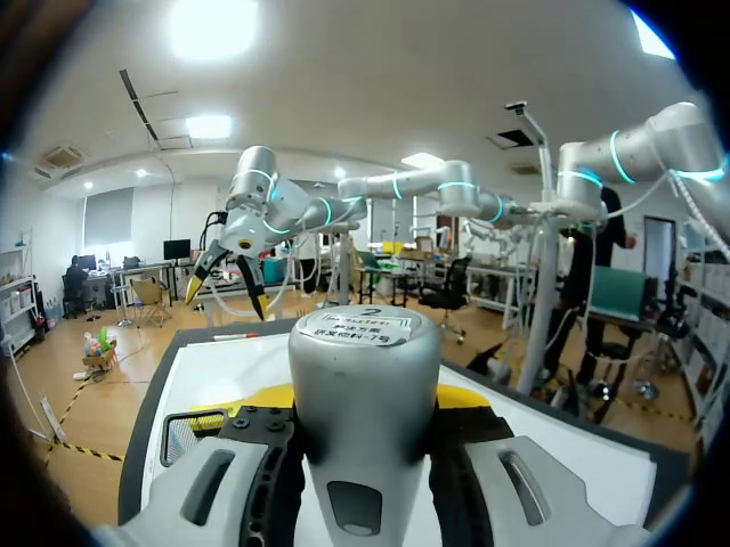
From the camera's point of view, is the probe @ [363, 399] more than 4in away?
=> No.
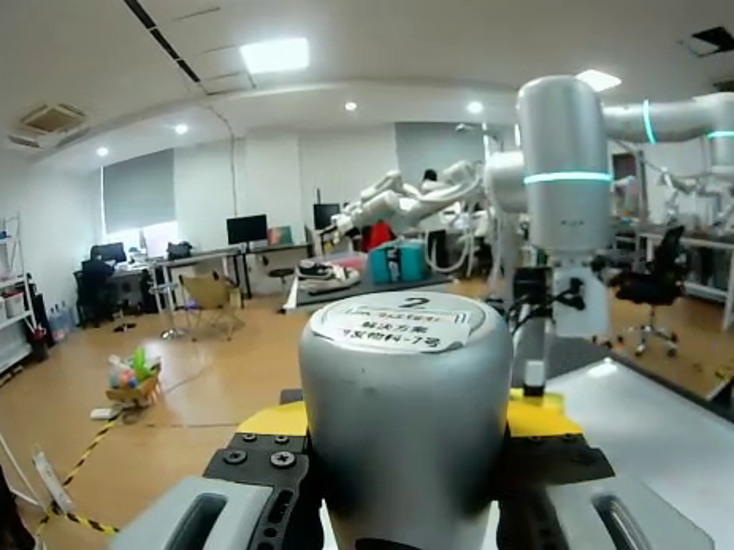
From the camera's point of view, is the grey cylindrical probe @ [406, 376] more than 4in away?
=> No.
